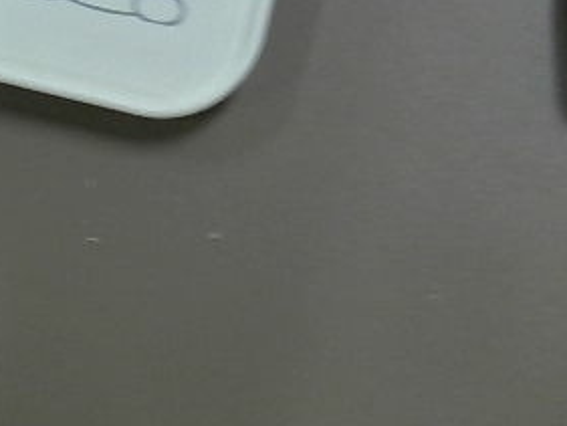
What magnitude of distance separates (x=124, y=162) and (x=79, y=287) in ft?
0.151

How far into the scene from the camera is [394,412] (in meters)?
0.310

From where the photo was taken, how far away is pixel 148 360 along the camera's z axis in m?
0.308

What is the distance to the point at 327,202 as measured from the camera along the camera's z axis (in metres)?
0.322

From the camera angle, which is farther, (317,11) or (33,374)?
(317,11)

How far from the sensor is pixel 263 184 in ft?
1.054

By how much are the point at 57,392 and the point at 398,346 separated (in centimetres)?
11.4

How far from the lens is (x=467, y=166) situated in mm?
327

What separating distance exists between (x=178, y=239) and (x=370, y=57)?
91 mm

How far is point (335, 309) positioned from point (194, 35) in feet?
0.350

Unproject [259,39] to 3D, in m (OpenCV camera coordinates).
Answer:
(-0.009, -0.059, 0.323)

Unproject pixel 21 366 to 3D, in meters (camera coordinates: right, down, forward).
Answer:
(-0.088, 0.052, 0.305)

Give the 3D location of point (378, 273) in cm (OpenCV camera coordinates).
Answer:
(3.1, 2.0, 31.8)

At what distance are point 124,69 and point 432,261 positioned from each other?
124 mm

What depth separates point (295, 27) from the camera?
1.090 ft

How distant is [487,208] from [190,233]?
0.099 metres

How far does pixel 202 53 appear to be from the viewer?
327 mm

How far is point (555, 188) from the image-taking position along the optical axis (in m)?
0.327

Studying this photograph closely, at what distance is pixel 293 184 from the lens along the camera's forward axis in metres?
0.322
